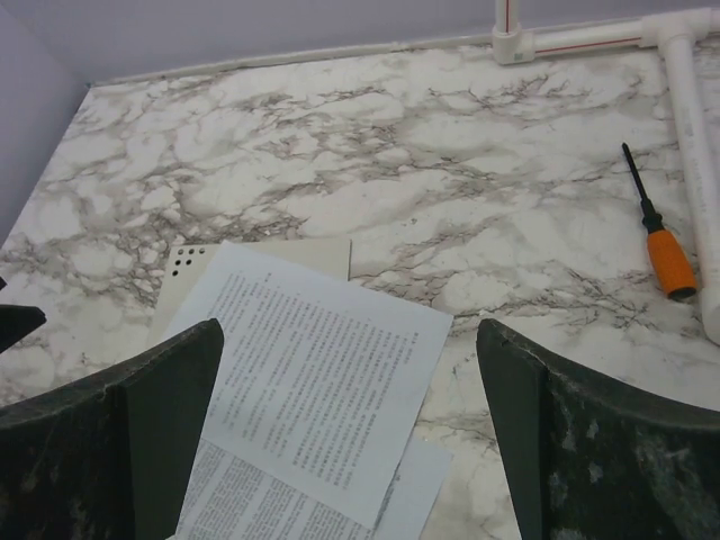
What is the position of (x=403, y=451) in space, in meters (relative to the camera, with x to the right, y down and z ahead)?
(0.037, 0.164, 0.404)

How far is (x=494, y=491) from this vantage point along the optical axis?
372 millimetres

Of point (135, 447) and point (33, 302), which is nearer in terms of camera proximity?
point (135, 447)

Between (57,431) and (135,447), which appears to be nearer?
(57,431)

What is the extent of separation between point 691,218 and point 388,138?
344 millimetres

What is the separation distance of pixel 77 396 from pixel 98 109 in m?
0.869

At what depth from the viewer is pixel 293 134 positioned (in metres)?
0.620

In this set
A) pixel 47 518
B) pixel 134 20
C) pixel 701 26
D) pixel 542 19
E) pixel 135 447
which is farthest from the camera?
pixel 134 20

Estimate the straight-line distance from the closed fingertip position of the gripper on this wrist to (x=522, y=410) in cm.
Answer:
6.3

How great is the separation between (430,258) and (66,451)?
430mm

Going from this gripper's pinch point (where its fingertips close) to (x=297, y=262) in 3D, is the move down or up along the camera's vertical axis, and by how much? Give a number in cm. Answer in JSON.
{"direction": "up", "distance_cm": 3.2}

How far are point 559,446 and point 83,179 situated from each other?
31.82 inches

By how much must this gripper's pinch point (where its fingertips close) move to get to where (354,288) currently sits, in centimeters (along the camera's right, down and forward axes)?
(-0.4, -0.3, 33.8)

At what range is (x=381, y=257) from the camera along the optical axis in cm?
49.9

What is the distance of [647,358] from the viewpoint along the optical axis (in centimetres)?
38.5

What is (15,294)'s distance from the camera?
2.061ft

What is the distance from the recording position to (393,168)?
1.800 feet

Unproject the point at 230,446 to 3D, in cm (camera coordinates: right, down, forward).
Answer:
(-13.4, 17.3, 43.9)

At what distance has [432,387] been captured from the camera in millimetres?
423

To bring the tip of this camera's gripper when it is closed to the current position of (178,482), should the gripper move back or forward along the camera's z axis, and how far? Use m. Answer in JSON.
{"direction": "back", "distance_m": 0.033}

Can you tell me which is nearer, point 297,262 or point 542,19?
point 297,262

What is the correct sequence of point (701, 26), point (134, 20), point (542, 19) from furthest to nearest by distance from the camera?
point (134, 20) → point (542, 19) → point (701, 26)

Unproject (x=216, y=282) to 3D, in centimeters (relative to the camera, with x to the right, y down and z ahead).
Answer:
(-17.5, 1.1, 52.3)

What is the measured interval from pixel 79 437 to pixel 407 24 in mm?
683

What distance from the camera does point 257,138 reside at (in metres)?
0.636

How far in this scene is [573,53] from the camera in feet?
1.815

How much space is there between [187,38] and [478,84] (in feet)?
1.603
